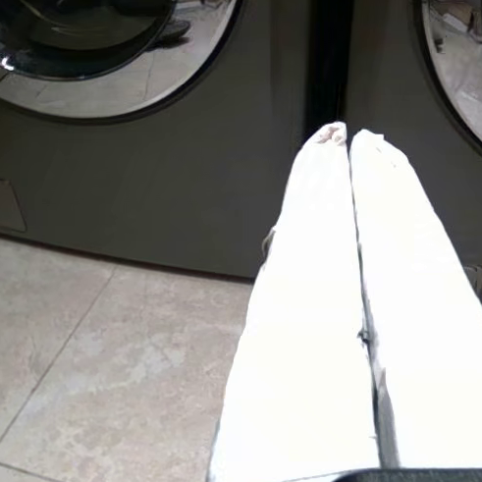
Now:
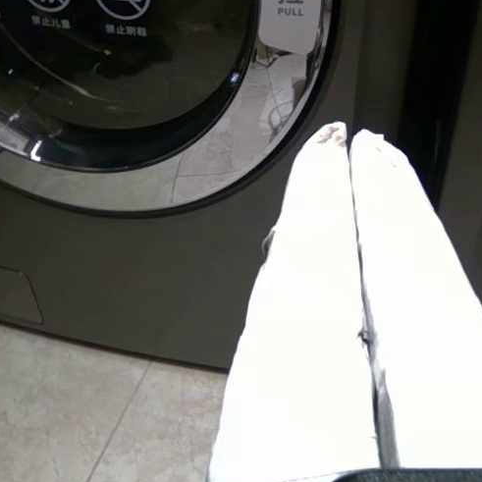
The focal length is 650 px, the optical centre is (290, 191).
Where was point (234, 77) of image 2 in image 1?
out of view
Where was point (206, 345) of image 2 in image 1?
[164, 245]
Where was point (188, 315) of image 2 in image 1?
[148, 216]
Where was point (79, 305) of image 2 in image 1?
[56, 211]
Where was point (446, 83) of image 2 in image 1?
[343, 1]
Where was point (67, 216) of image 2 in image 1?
[44, 125]
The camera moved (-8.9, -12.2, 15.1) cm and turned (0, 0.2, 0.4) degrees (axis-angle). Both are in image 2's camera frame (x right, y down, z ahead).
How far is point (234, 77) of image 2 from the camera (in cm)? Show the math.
Same point in image 1: out of view, so can't triangulate
Estimated depth ≈ 60.8 cm
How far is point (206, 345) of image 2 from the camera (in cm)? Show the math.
Same point in image 1: (164, 245)
Lens distortion: small
Corrected for the turn = (164, 245) rotated by (0, -0.2, -0.4) degrees = (162, 246)
Disparity in y = 246 - 345 = -99 px
Pixels from centre = 246 - 191 = 55 px
Depth = (focal length × move down - pixels from centre × move ahead) / disparity = (650 × (-12.2) - 55 × 15.1) / (-99) = (-7930 - 830.5) / (-99) = -8760.5 / (-99) = 88.5 cm
